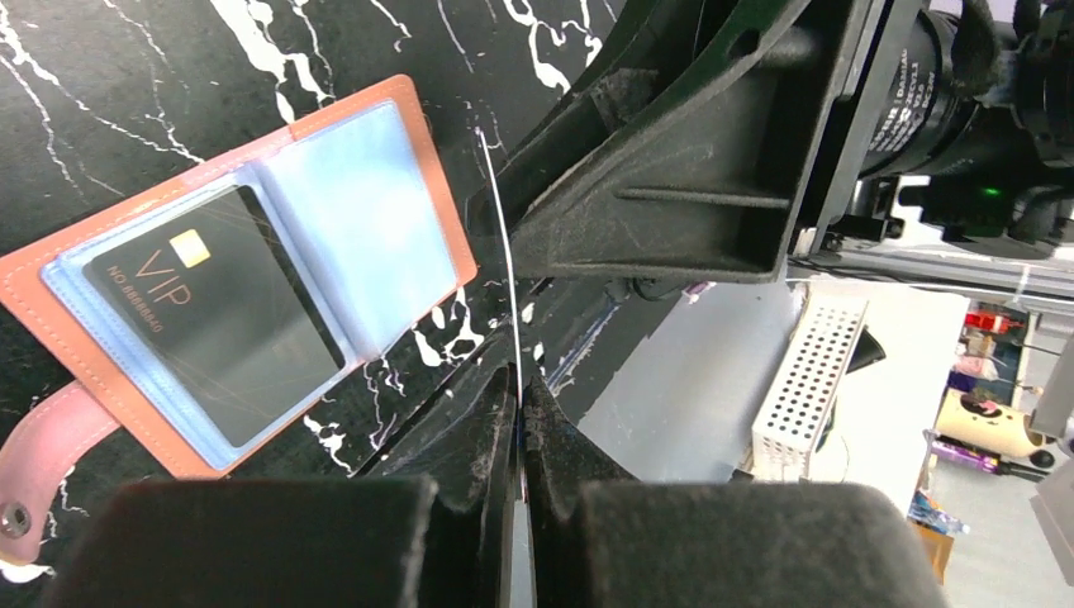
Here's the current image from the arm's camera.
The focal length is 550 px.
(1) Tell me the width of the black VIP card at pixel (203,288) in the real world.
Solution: Roughly 54 mm.
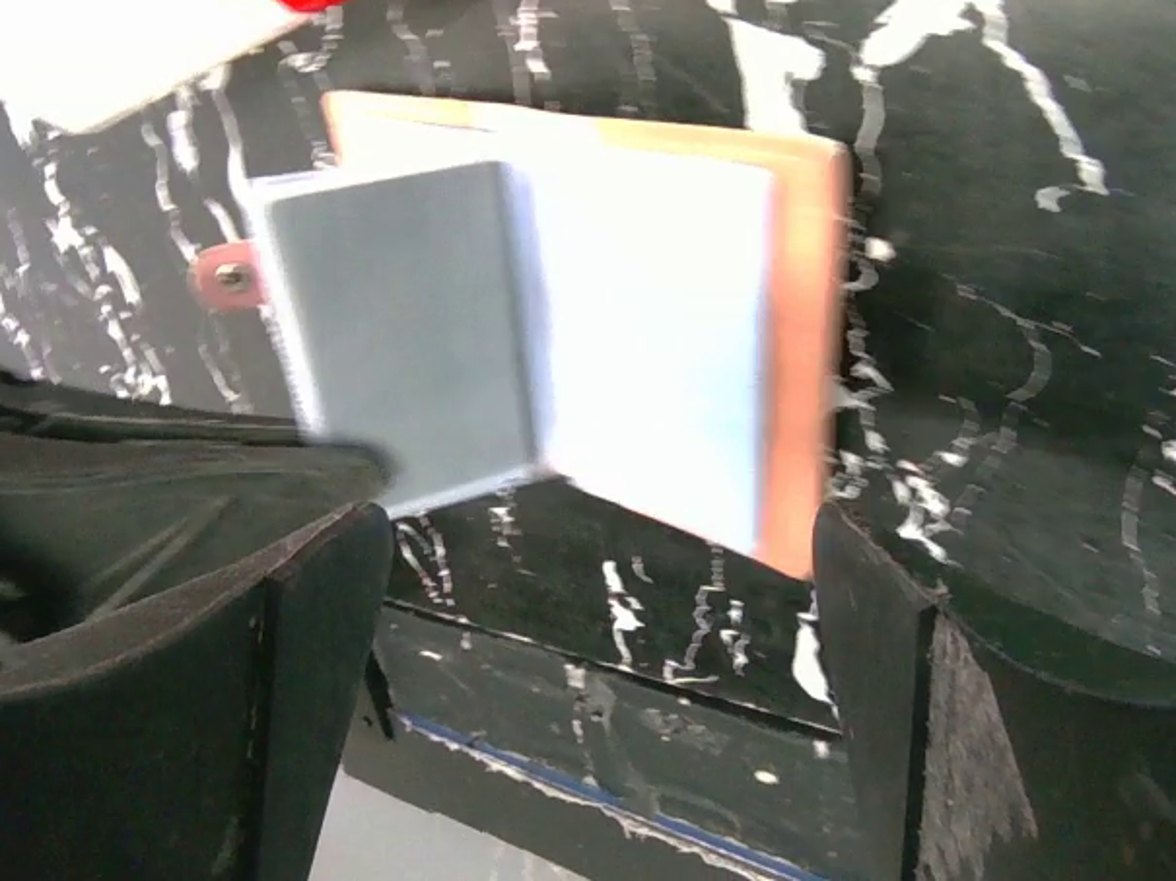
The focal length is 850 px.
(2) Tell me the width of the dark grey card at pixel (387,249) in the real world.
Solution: Roughly 58 mm.
